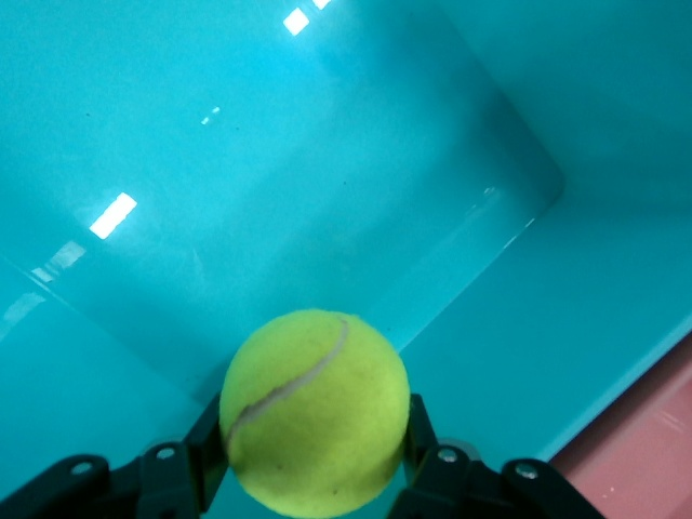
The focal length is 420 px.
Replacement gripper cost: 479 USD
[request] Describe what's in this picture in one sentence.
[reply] A black gripper is holding a yellow-green tennis ball over a glossy turquoise container, with a pinkish surface at the lower right.
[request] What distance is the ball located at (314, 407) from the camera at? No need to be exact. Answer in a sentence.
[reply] I'd say 5 inches.
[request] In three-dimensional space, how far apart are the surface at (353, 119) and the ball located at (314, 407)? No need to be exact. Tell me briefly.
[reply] Straight line: 6 inches.
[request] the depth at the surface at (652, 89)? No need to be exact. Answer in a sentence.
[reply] It's about 6 inches away.
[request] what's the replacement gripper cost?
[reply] 479 USD
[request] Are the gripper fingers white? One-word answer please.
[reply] Black
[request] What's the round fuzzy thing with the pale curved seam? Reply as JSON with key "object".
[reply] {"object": "tennis ball"}
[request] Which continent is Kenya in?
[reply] Kenya is in Africa.
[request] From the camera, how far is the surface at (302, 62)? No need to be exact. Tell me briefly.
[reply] 8 inches from the camera.
